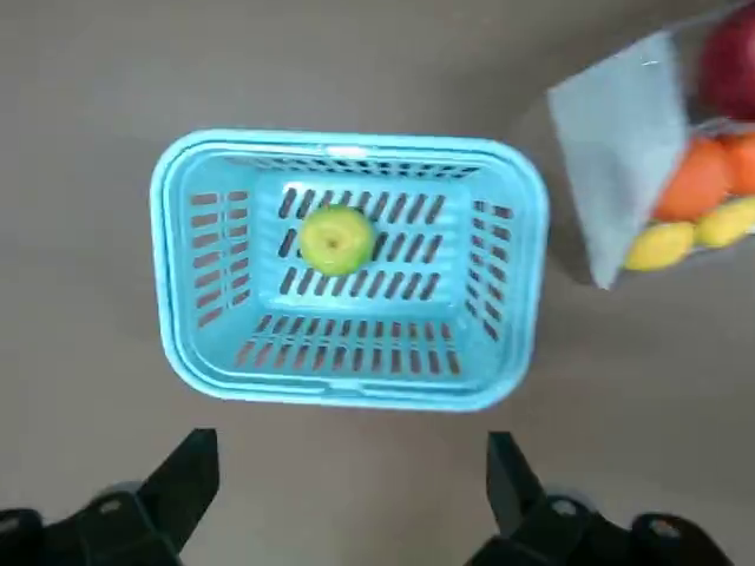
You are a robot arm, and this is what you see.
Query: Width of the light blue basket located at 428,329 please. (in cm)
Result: Somewhere near 31.9 centimetres.
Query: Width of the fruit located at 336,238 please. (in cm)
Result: Somewhere near 7.9 centimetres.
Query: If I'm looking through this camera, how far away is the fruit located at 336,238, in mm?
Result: Its depth is about 485 millimetres.
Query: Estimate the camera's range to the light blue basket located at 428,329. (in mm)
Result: Approximately 540 millimetres.
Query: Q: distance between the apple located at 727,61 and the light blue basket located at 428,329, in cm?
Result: Looks like 35.6 centimetres.
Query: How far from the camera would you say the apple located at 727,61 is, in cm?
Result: It's 28.4 centimetres away.
